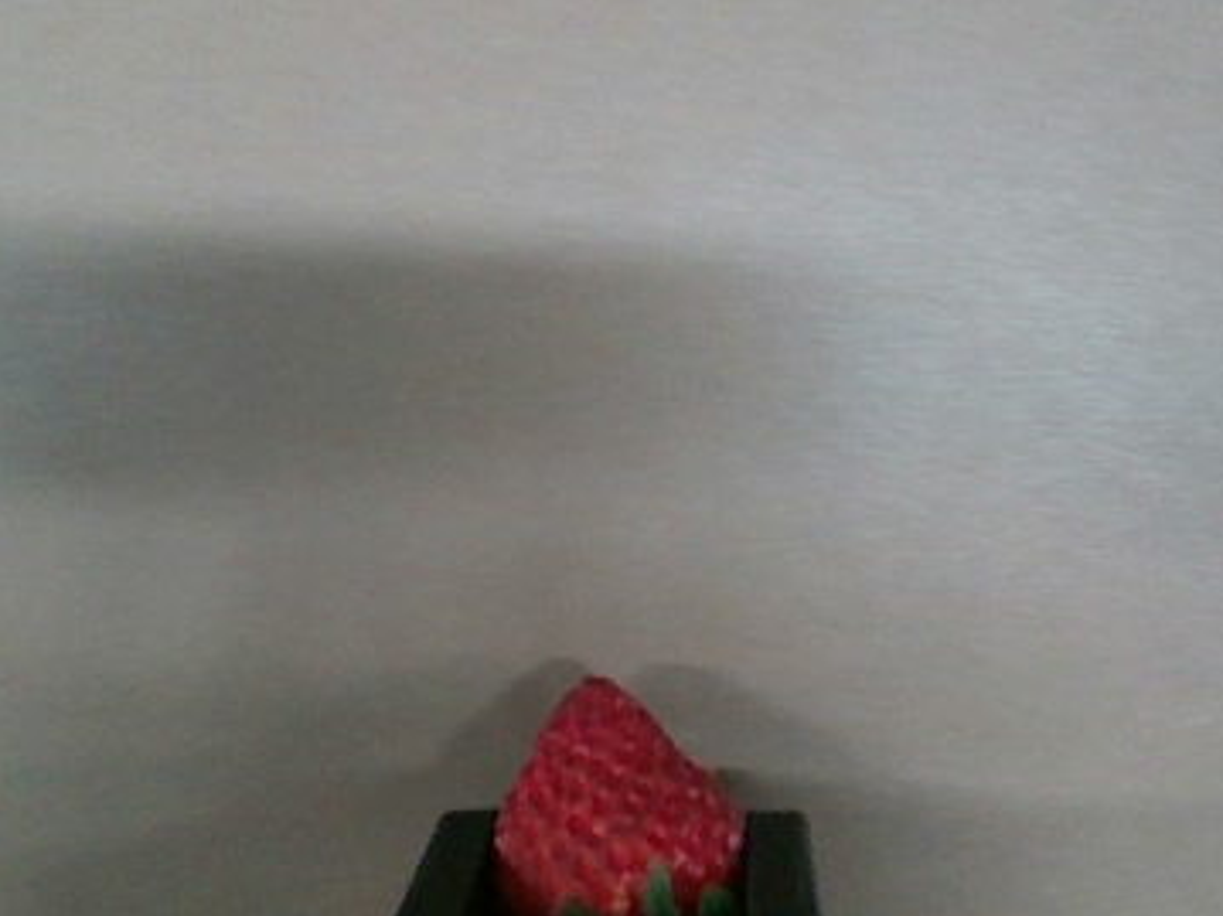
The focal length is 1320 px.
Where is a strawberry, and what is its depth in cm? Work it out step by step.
Position in the image: (611, 863)
Edges: (495, 865), (743, 858)
Apparent size = √((743 - 495)² + (865 - 858)²) = 248 px
Real size ≈ 2.8 cm
Depth = focal length × real size / apparent size = 1320 × 2.8 / 248 = 14.9 cm
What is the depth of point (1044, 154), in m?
0.168
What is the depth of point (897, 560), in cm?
17.0
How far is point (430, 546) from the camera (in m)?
0.166
